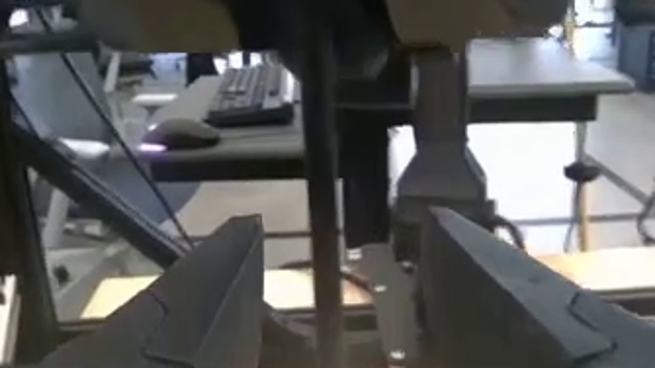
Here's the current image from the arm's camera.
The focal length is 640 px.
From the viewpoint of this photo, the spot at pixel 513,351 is 8 centimetres away.
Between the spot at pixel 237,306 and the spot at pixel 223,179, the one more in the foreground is the spot at pixel 237,306.
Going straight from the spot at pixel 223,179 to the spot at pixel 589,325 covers 93 centimetres.
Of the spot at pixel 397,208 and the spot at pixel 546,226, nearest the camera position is the spot at pixel 397,208.
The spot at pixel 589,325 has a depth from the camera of 7 centimetres.
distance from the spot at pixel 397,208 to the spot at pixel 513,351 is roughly 46 centimetres
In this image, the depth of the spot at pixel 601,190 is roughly 288 centimetres.
